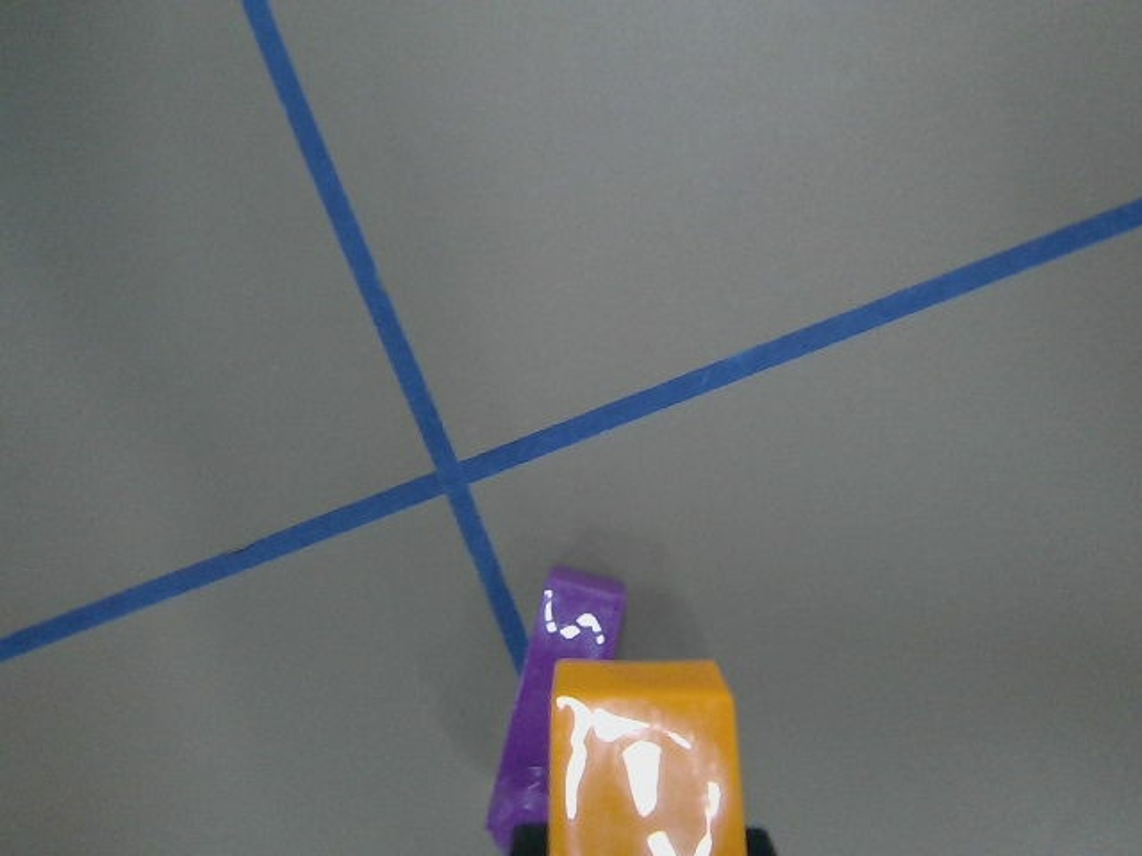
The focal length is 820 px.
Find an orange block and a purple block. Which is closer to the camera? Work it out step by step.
Orange block: pixel (645, 732), depth ≈ 14.1 cm
Purple block: pixel (580, 610), depth ≈ 31.1 cm
Comparison: 14.1 < 31.1
Closer: orange block
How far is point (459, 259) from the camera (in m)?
0.331
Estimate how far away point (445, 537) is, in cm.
33.7
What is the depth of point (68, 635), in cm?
35.3
